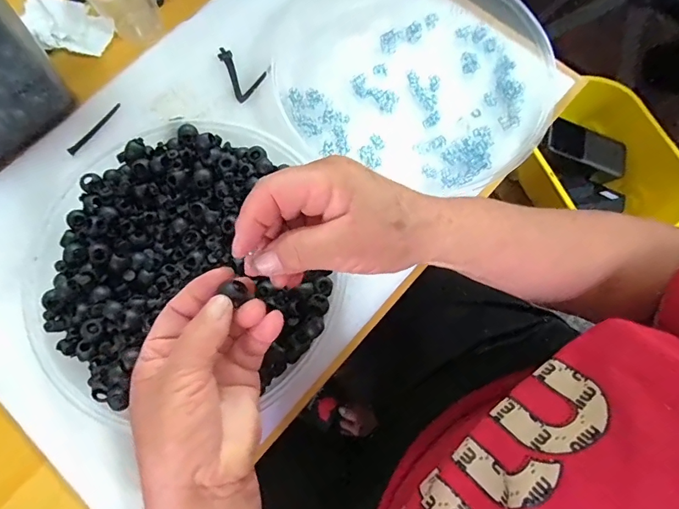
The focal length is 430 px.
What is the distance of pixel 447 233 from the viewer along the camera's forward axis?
0.778ft

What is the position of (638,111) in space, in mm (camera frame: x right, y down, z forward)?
(426, -205, 613)

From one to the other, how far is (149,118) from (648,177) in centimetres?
71.5

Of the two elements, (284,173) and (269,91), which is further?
(269,91)

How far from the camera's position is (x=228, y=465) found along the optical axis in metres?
0.225

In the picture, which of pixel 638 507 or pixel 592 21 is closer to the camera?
pixel 638 507

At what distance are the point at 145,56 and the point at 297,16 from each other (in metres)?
0.155

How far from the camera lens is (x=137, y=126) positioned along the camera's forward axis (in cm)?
38.7

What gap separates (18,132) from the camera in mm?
376

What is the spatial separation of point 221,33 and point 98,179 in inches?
7.57

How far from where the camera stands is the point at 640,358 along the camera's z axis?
21.1 cm

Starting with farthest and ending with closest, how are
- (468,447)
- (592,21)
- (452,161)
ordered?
(592,21) → (452,161) → (468,447)

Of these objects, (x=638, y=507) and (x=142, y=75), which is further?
(x=142, y=75)

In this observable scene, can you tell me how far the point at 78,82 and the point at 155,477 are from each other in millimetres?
406

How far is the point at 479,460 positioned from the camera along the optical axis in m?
0.231

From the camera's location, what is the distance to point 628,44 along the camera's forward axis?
0.983m

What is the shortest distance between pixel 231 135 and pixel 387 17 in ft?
0.666

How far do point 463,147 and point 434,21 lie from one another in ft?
0.473

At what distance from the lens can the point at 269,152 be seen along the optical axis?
34.5 centimetres

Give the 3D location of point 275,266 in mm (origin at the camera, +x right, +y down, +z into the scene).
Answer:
(-34, 6, 230)

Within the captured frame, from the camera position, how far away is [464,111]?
389mm

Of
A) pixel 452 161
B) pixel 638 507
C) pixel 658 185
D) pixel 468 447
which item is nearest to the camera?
pixel 638 507

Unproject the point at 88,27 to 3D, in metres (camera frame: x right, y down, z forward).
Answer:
(-0.261, -0.237, 0.439)
